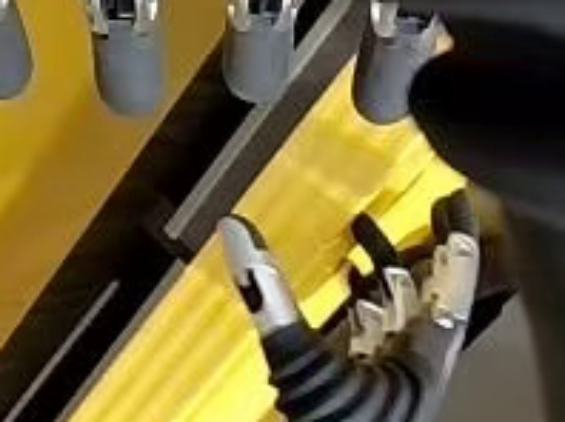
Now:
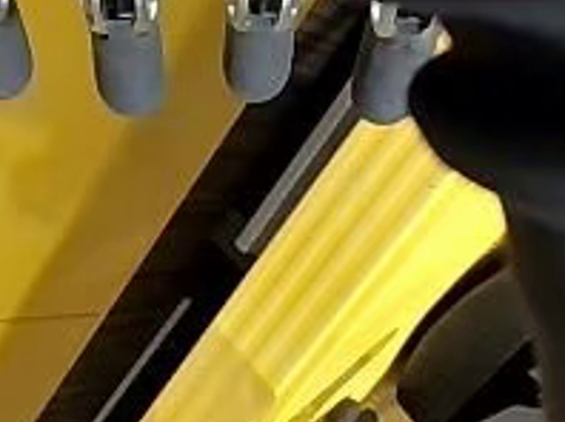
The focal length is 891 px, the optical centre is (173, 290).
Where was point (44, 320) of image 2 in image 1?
out of view
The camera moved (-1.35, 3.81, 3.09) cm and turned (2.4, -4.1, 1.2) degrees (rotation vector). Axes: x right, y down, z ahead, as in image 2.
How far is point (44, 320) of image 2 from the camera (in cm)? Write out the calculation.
In image 1: out of view, so can't triangulate
Depth by eye ~ 104.9 cm
